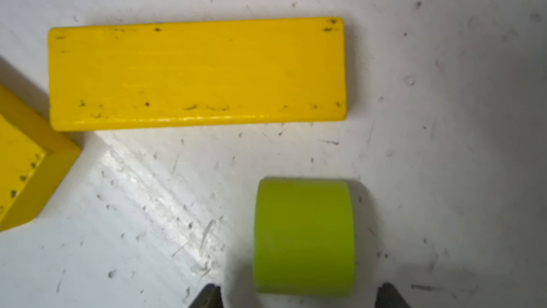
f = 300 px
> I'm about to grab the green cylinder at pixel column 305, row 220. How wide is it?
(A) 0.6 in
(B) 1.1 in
B
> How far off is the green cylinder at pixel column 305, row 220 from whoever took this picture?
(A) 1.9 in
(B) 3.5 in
B
